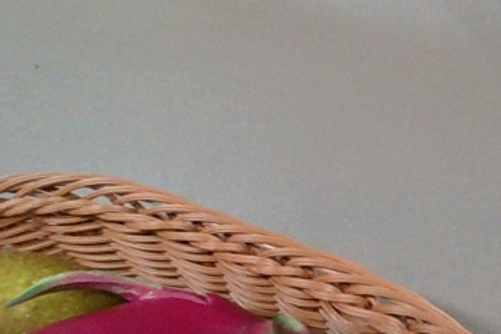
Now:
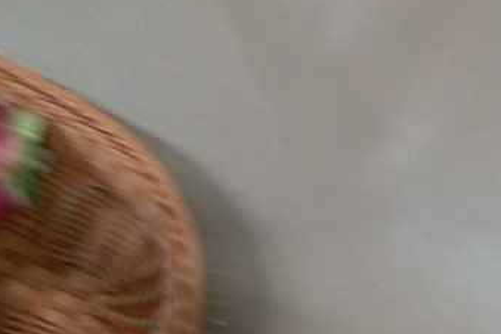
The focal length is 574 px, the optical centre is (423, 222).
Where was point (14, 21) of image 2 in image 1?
[250, 188]
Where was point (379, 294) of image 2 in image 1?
out of view
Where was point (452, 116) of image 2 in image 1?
out of view
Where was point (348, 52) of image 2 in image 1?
out of view
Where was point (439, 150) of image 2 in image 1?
out of view
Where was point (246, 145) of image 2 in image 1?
out of view
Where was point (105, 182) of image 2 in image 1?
out of view
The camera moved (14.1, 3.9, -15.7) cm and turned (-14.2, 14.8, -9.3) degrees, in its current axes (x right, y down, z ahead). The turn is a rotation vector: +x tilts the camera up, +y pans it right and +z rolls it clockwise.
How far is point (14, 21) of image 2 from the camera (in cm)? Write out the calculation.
In image 1: (250, 188)
Lens distortion: too large to triangulate
Estimated depth ≈ 38.9 cm
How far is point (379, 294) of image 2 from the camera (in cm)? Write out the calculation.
In image 1: out of view, so can't triangulate
Estimated depth ≈ 41.9 cm
